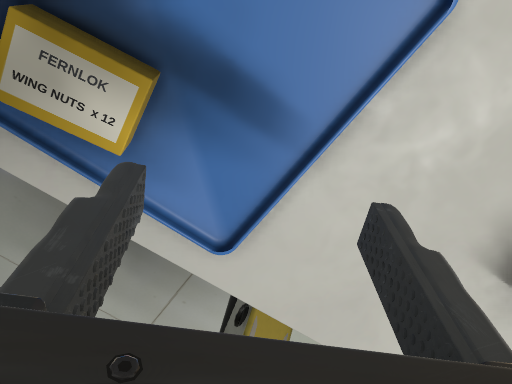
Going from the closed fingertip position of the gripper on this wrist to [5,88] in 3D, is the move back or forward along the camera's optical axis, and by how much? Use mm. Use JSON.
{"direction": "forward", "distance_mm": 42}

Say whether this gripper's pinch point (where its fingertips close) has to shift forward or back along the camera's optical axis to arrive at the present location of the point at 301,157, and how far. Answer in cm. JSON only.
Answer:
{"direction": "forward", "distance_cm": 8.5}

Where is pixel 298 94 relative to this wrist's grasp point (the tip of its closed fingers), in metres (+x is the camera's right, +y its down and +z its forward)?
(0.023, -0.059, 0.069)

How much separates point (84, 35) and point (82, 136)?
0.049m

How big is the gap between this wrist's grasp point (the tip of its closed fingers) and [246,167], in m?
0.090

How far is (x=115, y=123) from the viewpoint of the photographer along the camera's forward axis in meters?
0.204

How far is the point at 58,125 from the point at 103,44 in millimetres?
46

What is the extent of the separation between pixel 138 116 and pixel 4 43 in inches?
2.60

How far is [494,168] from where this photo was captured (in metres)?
0.250

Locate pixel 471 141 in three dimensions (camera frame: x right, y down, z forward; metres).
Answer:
(0.128, -0.030, 0.241)

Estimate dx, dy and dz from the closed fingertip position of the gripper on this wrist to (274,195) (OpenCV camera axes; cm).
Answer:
(1.1, -0.3, 9.4)

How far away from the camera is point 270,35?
0.207 m

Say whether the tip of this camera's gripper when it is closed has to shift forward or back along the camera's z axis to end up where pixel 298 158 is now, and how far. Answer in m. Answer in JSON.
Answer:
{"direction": "forward", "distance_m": 0.086}

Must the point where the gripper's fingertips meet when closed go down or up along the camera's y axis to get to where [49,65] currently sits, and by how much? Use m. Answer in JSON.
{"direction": "up", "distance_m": 0.065}

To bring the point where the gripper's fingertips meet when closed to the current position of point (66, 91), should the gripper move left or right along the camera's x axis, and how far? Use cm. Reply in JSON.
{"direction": "left", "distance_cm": 9.2}

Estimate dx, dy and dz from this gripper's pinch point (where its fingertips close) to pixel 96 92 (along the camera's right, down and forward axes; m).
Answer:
(-0.078, -0.054, 0.044)

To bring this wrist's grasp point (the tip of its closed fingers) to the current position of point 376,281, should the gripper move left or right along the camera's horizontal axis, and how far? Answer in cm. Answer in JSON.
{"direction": "right", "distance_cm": 4.0}

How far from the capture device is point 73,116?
201mm

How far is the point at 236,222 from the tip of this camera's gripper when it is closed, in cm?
10.7

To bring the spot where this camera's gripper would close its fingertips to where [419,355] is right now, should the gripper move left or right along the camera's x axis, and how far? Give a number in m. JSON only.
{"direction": "right", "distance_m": 0.042}
